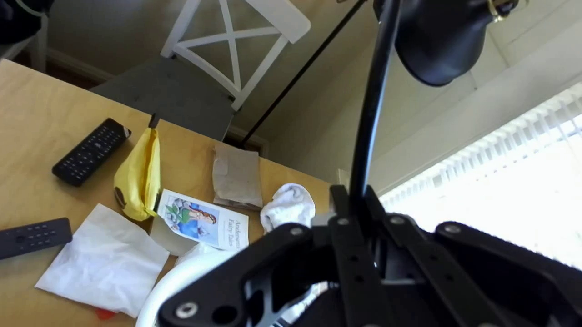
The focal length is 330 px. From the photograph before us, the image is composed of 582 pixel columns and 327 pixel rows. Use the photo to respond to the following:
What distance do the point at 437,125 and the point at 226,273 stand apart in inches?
38.30

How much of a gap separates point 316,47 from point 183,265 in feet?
3.973

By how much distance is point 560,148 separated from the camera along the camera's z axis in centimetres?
68.2

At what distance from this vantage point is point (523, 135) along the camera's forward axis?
2.480 ft

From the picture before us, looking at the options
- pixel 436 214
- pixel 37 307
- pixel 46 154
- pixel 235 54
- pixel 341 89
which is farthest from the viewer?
pixel 341 89

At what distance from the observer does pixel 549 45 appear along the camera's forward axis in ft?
2.451

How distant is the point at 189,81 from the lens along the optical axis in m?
1.303

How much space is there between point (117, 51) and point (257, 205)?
47.64 inches

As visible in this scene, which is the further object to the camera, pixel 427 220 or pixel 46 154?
pixel 427 220

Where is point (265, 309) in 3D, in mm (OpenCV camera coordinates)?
(-8, 44, 103)

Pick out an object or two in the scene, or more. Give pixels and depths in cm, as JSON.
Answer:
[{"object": "booklet", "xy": [202, 220], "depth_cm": 69.4}, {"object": "yellow pouch", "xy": [138, 177], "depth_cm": 63.7}]

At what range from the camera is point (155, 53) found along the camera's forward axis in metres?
1.549

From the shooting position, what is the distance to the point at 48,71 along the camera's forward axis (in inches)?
60.90

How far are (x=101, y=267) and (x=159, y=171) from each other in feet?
0.736

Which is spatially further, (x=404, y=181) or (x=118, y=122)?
(x=404, y=181)

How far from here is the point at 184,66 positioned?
1.332 metres

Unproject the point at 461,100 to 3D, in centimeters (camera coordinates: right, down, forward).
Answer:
(45.8, -17.9, 91.0)

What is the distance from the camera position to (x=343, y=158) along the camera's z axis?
129.0 centimetres
